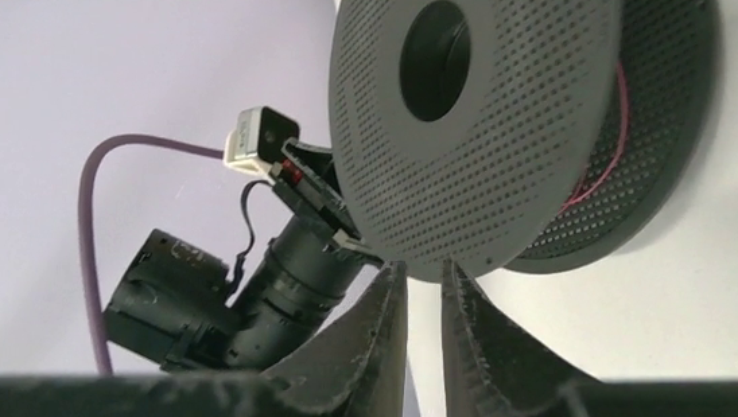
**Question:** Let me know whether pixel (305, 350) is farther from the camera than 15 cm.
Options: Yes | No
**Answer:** No

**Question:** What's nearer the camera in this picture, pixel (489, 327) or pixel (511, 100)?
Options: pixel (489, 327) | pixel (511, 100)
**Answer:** pixel (489, 327)

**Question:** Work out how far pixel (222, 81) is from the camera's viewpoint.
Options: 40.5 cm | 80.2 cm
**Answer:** 80.2 cm

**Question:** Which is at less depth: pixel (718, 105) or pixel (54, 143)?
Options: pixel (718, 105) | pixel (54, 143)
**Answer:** pixel (718, 105)

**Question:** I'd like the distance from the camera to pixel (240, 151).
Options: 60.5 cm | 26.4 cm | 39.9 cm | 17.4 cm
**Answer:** 39.9 cm

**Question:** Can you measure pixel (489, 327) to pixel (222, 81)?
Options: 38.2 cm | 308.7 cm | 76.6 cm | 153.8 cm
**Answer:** 76.6 cm

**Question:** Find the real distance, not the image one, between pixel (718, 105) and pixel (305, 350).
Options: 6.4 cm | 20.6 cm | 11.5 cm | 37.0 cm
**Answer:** 20.6 cm

